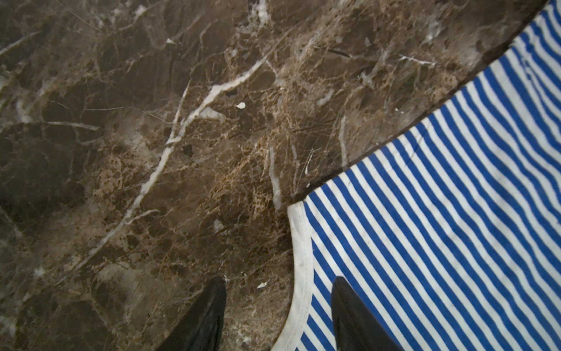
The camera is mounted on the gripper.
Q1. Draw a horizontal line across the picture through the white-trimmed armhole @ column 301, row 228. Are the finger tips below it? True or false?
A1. True

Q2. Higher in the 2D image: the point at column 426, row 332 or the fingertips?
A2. The fingertips

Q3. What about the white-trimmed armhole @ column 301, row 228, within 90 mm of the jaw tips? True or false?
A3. True

